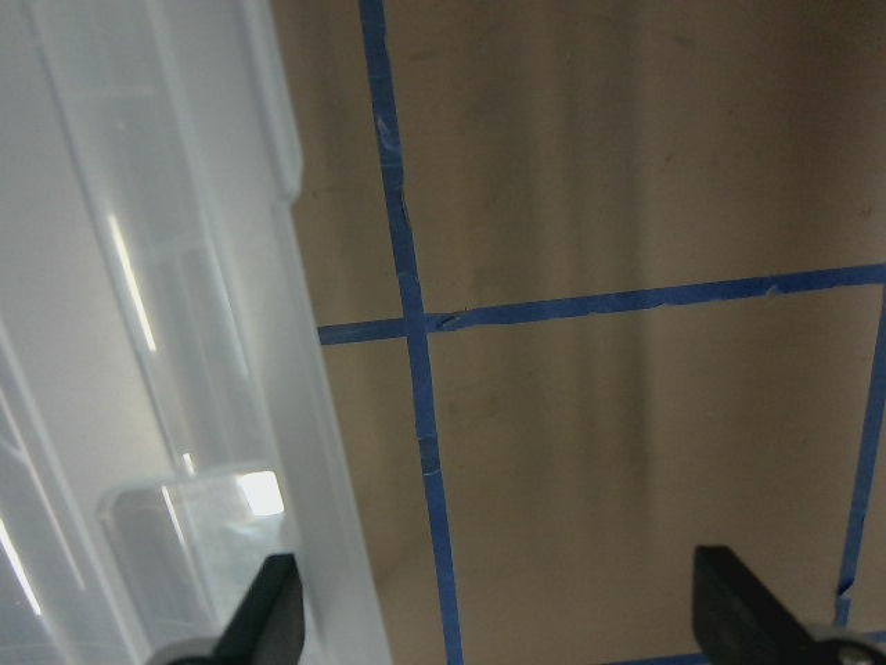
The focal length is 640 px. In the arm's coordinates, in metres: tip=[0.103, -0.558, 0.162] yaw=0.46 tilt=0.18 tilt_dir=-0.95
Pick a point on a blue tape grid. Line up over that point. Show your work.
Blue tape grid: pixel (417, 324)
Where the gripper would land: (458, 351)
Gap right in the picture ~ -0.021 m
Gap up in the picture ~ 0.015 m
Picture right, in the arm's axes = (cos(yaw), sin(yaw)) = (cos(0.46), sin(0.46)) = (0.896, 0.444)
Picture up, in the arm's axes = (-sin(yaw), cos(yaw)) = (-0.444, 0.896)
Move = gap right * picture right + gap up * picture up = -0.021 * (0.896, 0.444) + 0.015 * (-0.444, 0.896) = (-0.025, 0.004) m
Goal = tip + move = (0.103, -0.558) + (-0.025, 0.004) = (0.078, -0.554) m
Length of the move = sqrt((-0.025)**2 + 0.004**2) = 0.025 m
Lined up already (within 0.02 m)? 0.025 >= 0.02, so no
